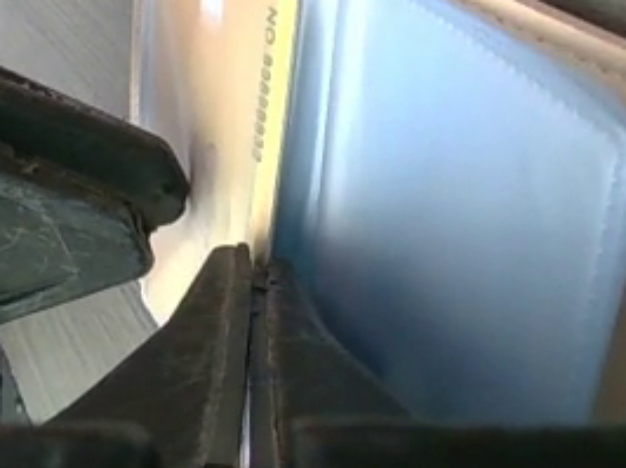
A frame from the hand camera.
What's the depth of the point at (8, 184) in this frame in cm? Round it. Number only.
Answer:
14
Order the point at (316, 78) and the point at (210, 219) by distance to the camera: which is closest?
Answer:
point at (316, 78)
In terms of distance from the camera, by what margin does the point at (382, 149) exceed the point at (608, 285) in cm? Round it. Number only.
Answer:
3
